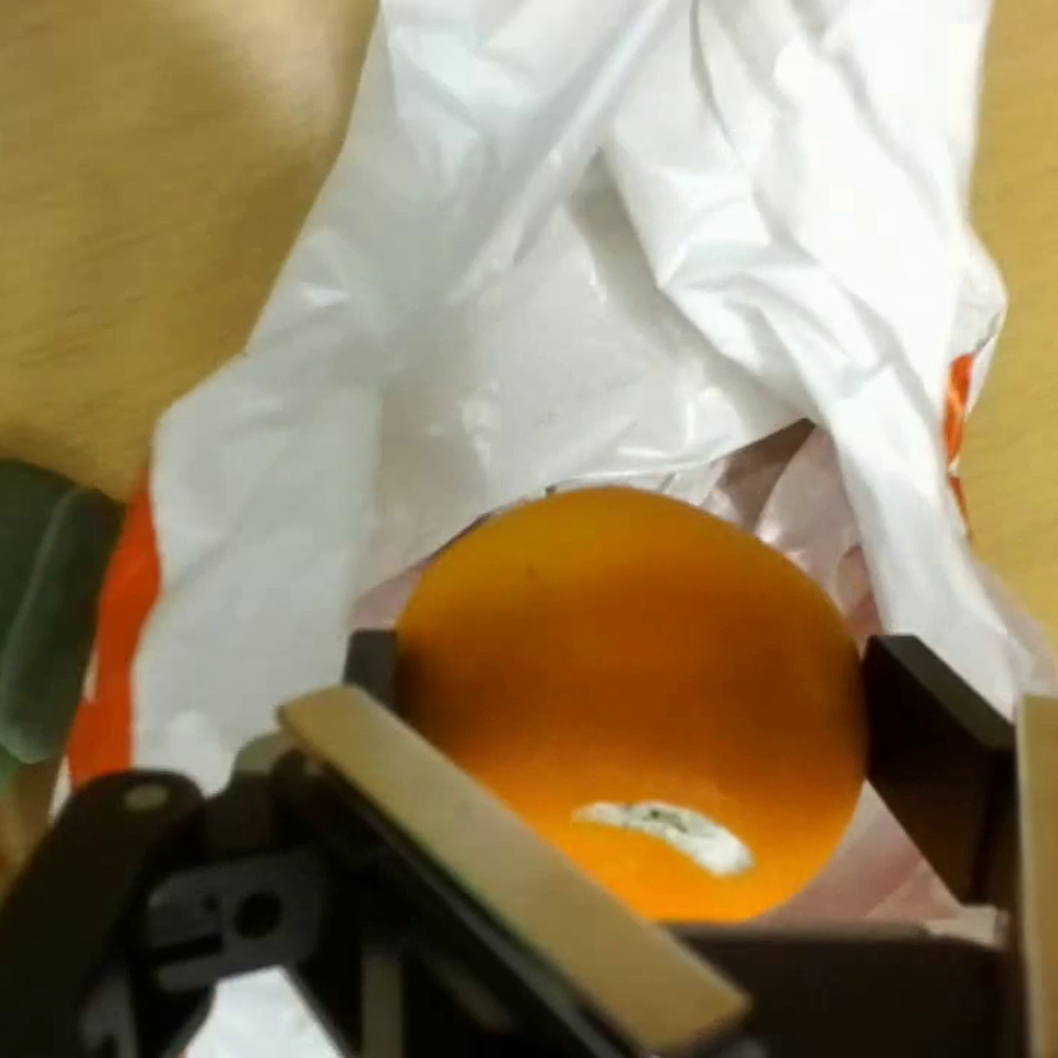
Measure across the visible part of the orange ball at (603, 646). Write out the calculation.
Real span ≈ 6.6 cm
Edge pixels: (471, 534), (836, 843)
Span in pixels = √((836 − 471)² + (843 − 534)²) = 478 px
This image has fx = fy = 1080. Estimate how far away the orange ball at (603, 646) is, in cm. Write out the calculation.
Depth = focal length × real span / span in pixels = 1080 × 6.6 / 478 = 14.9 cm
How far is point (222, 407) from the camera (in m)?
0.257
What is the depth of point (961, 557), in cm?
30.3
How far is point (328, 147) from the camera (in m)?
0.327
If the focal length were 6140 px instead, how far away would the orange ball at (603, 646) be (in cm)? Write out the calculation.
Depth = focal length × real span / span in pixels = 6140 × 6.6 / 478 = 84.8 cm
